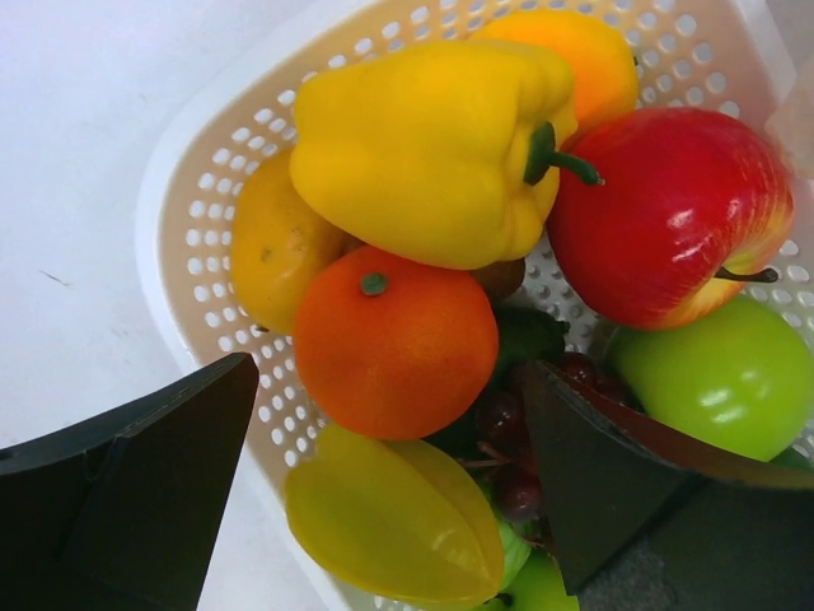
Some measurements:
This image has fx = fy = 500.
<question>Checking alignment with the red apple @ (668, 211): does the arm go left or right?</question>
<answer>right</answer>
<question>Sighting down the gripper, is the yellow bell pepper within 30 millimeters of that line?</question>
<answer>nope</answer>
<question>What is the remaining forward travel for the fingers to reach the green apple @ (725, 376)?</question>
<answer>22 millimeters</answer>
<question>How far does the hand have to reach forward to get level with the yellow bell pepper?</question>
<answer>41 millimeters</answer>
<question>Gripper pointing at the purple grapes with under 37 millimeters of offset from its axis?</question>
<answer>nope</answer>
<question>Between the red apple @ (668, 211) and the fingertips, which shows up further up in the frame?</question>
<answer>the red apple @ (668, 211)</answer>
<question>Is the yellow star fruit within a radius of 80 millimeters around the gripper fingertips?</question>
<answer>yep</answer>
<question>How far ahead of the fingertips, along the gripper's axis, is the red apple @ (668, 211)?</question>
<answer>41 millimeters</answer>
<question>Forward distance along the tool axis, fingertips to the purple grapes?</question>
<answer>8 millimeters</answer>
